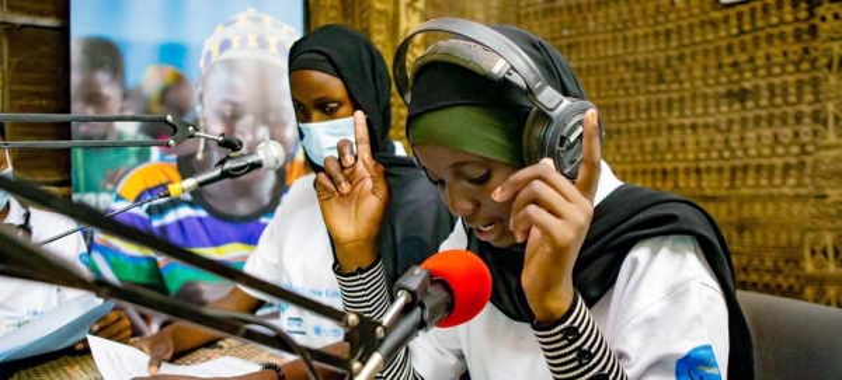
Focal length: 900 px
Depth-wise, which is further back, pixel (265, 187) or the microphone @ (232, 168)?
pixel (265, 187)
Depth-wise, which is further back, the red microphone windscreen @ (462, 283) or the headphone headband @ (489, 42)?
the headphone headband
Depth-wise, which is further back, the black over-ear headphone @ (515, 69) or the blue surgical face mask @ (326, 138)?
the blue surgical face mask
